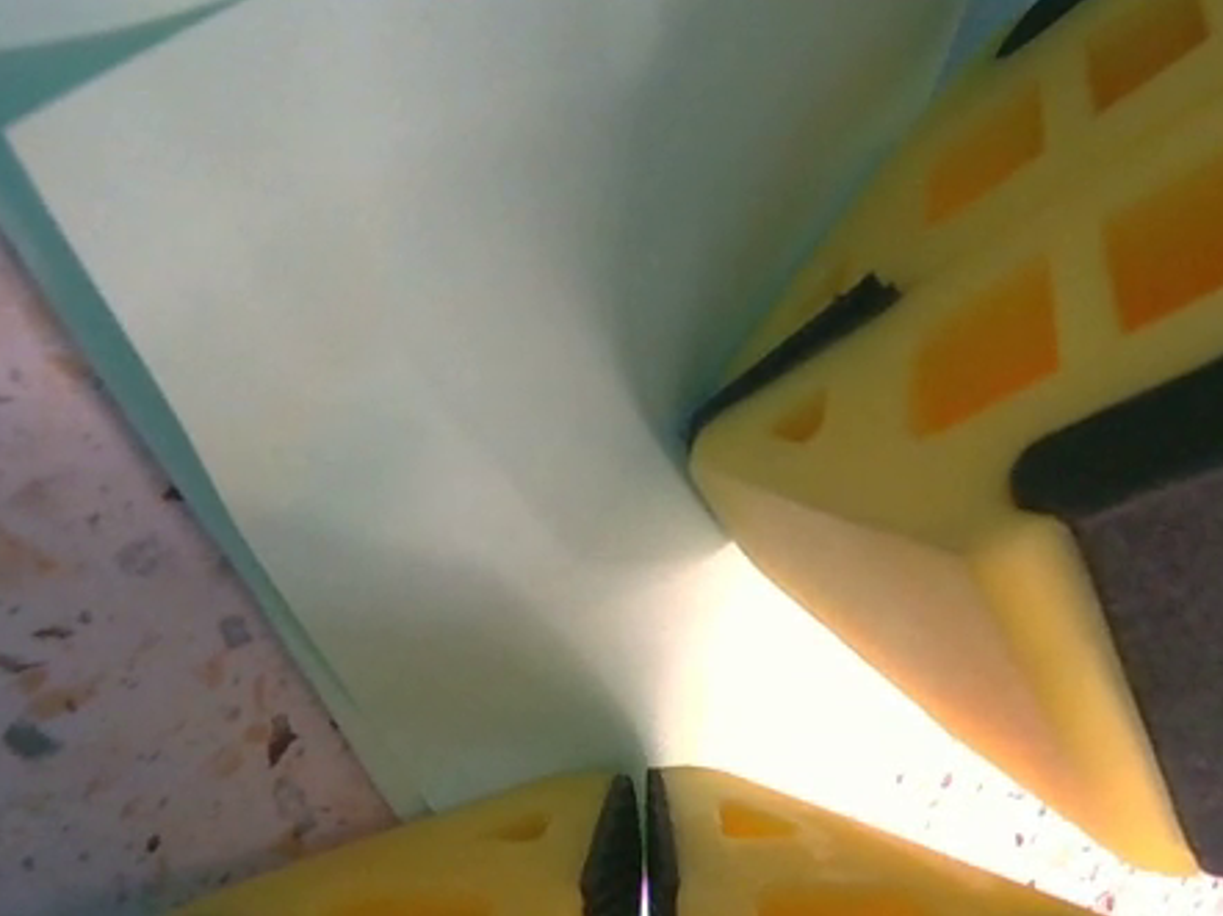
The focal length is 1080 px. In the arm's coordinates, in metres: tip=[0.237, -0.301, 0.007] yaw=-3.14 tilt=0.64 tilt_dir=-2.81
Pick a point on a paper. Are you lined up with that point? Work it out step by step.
Paper: pixel (433, 222)
Going straight down, the gripper lands at: (626, 815)
Gap right in the picture ≈ -0.016 m
Gap up in the picture ≈ 0.052 m
Picture right, in the arm's axes = (cos(yaw), sin(yaw)) = (cos(-3.14), sin(-3.14)) = (-1.000, -0.002)
Picture up, in the arm's axes = (-sin(yaw), cos(yaw)) = (0.002, -1.000)
Move = gap right × picture right + gap up × picture up = -0.016 × (-1.000, -0.002) + 0.052 × (0.002, -1.000) = (0.016, -0.052) m
Goal = tip + move = (0.237, -0.301) + (0.016, -0.052) = (0.253, -0.353) m
Length of the move = √(0.016² + (-0.052)²) = 0.054 m
Lined up (within 0.02 m)? 0.054 ≥ 0.02, so no
